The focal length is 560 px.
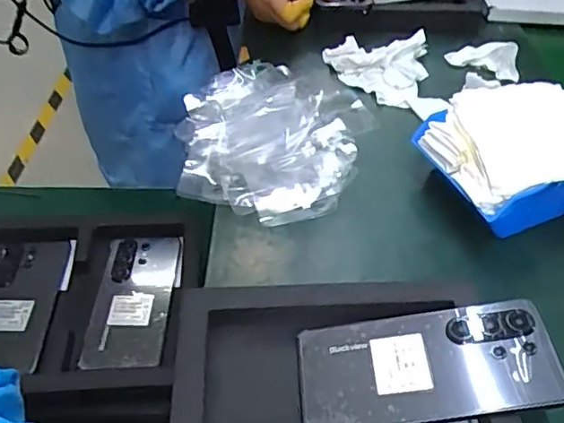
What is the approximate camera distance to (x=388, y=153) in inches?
22.76

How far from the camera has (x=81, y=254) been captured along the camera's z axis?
0.649m

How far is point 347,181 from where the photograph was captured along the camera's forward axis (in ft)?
1.810

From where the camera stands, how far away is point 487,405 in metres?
0.349

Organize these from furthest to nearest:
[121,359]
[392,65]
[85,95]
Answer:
[85,95]
[392,65]
[121,359]

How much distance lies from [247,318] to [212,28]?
55.0 centimetres

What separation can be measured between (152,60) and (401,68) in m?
0.426

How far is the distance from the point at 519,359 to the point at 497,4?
23.49 inches

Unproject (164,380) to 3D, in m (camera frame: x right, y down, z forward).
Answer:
(-0.107, 0.155, 0.519)

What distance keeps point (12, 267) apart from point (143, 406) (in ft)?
0.755

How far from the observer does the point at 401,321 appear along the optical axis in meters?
0.395

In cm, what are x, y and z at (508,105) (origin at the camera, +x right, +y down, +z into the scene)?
(20.9, -9.8, 50.8)

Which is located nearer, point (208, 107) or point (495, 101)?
point (495, 101)

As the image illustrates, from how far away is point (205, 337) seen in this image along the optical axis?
0.393m

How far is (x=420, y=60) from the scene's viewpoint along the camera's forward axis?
0.716 m

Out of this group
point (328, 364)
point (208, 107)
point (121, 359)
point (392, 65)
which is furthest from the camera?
point (392, 65)

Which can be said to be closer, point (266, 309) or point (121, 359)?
point (266, 309)

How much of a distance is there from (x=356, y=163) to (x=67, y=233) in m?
0.341

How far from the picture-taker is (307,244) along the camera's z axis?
1.629 feet

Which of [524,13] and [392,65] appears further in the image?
[524,13]

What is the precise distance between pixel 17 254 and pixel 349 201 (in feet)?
1.286

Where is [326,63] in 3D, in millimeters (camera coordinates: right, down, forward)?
(58, -191, 718)

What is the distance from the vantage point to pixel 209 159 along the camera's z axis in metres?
0.567
